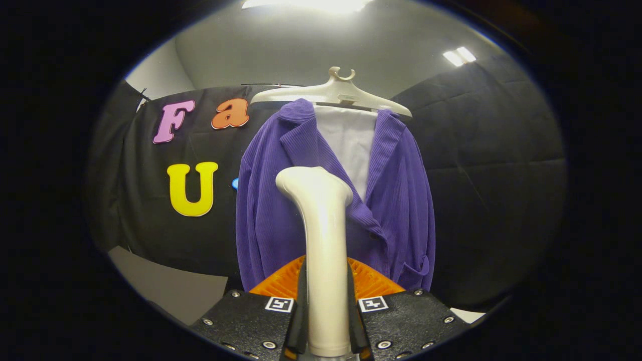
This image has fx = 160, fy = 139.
Depth-wise, which is further back, the surface at (237, 152) or the surface at (352, 218)?
surface at (237, 152)
Depth order question: does the steamer at (321, 240) come after the jacket at (281, 210) going away from the camera?
nope
what is distance of the white shirt at (351, 140) to the camera
Report lengths in cm. Just the number.
30.3
